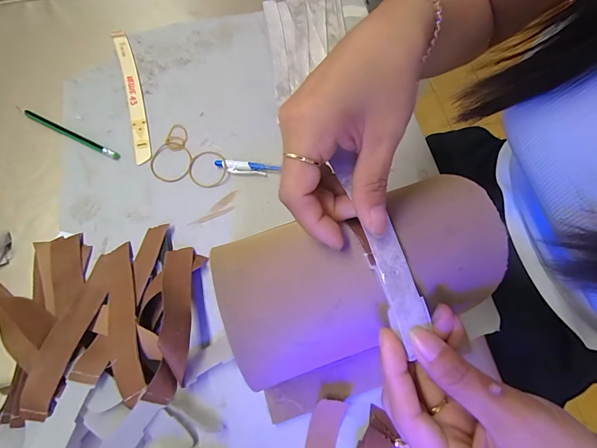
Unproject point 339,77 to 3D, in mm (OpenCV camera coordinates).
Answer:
(20, -73, 164)

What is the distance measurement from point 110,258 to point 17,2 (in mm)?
414

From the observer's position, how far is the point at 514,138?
0.242 m

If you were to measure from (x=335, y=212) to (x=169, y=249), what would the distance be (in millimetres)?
205

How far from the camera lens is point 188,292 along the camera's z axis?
29.6 centimetres

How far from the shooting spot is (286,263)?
0.667 ft

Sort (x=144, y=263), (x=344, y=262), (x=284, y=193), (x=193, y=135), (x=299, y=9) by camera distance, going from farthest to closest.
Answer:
(x=299, y=9) > (x=193, y=135) > (x=144, y=263) > (x=344, y=262) > (x=284, y=193)

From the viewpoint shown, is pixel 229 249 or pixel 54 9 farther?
pixel 54 9

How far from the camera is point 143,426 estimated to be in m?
0.259

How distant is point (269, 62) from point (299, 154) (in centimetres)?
30.1

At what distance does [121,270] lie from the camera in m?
0.321

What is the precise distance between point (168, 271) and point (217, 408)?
0.411ft

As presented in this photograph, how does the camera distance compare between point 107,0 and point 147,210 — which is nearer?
point 147,210

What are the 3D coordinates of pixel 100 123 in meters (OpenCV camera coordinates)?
(-0.229, -0.116, 0.380)

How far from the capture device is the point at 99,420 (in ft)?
0.834

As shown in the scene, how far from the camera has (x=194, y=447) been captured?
27.1cm

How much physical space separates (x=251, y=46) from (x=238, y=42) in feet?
0.061

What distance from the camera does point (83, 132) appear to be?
1.226ft

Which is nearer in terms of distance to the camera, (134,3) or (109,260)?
(109,260)

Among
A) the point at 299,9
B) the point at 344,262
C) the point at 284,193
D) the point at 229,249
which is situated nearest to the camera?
the point at 284,193

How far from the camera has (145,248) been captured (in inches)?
12.90

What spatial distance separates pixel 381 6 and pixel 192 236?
254 mm

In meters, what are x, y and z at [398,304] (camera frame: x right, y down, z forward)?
(0.056, 0.045, 0.184)
